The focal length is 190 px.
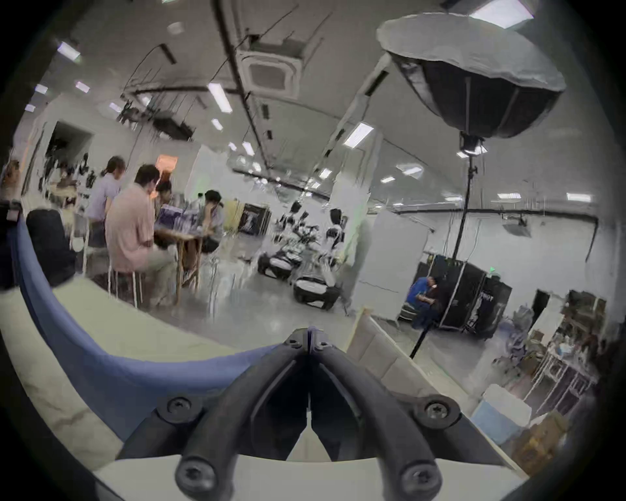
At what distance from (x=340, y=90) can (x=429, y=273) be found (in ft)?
16.620

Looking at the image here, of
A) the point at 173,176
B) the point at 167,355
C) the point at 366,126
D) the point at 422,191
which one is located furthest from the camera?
the point at 422,191

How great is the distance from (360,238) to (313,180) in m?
4.837

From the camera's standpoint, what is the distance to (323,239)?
276.7 centimetres

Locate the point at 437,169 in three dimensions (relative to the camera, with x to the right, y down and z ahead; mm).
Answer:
(4831, -3183, 5740)

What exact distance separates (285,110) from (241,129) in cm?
189.8

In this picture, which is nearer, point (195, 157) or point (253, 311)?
point (253, 311)

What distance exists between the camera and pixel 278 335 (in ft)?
5.958

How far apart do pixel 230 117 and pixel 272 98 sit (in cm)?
175.6

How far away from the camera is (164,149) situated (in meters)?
4.728

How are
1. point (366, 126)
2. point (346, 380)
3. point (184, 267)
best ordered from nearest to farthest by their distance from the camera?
1. point (346, 380)
2. point (184, 267)
3. point (366, 126)

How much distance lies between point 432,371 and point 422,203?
6720 millimetres

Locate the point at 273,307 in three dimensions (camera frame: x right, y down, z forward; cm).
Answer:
(-54.5, 77.0, 241.5)

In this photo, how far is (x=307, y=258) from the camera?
3883mm

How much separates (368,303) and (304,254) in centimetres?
166.1

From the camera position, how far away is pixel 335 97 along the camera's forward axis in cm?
396.8

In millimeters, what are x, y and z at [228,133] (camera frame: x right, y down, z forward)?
(-3372, -4661, 5912)

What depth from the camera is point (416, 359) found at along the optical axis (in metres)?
1.952

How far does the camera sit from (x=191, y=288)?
2.057 m

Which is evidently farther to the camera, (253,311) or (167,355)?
(253,311)

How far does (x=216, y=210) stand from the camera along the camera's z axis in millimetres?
2249

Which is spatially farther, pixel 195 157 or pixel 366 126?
pixel 195 157

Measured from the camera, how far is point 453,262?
86.2cm
